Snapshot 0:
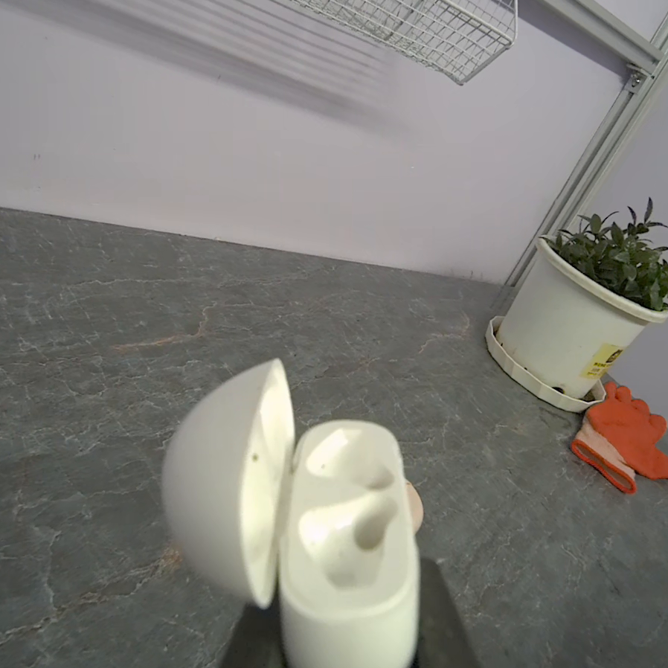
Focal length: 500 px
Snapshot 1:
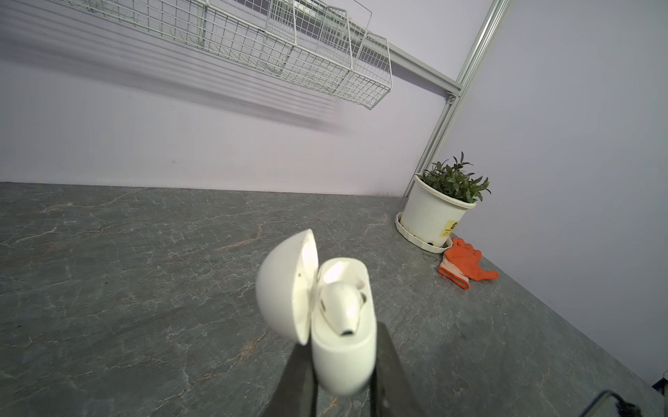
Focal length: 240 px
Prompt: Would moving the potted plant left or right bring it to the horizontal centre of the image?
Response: Left.

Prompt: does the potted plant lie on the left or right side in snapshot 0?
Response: Right.

